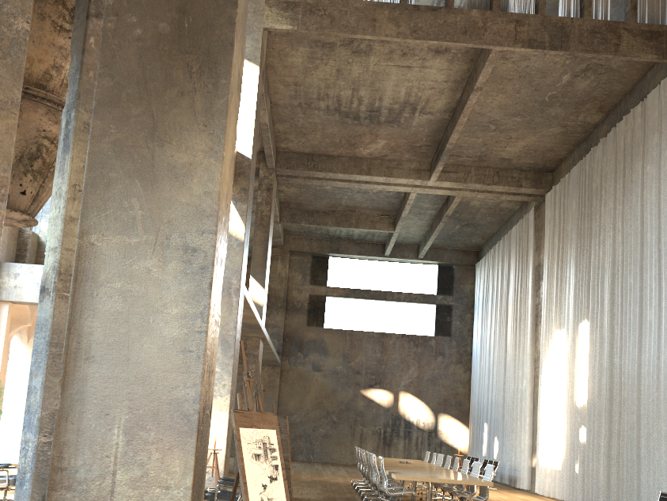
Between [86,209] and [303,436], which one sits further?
[303,436]

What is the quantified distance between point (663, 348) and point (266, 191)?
1175 cm

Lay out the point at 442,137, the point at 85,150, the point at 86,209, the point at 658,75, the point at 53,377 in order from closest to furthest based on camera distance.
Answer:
1. the point at 86,209
2. the point at 53,377
3. the point at 85,150
4. the point at 658,75
5. the point at 442,137

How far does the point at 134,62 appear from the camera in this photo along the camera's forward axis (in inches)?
232

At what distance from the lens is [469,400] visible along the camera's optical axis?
93.7 feet

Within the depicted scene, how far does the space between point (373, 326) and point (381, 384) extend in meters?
29.0

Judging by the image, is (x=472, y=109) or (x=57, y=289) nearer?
(x=57, y=289)

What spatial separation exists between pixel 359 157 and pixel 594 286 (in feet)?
25.7

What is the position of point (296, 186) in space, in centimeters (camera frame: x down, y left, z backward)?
(-210, 124, -2369)

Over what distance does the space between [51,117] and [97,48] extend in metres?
1.38

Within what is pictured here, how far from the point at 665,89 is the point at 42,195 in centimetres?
1165

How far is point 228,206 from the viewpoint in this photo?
20.1ft

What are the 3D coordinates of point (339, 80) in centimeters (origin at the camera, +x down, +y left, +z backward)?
(-386, -12, -1660)

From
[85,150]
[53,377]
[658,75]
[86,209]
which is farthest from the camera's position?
[658,75]

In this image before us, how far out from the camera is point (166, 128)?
577cm

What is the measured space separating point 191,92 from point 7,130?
1.46 m

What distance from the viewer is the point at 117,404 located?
5204 millimetres

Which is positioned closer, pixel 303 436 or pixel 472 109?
pixel 472 109

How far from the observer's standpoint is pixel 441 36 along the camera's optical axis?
1374cm

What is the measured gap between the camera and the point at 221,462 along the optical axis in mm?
11640

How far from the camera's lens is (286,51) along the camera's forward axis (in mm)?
15548

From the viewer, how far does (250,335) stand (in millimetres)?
19369

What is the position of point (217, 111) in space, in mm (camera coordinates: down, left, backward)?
(-1114, 943, -5820)
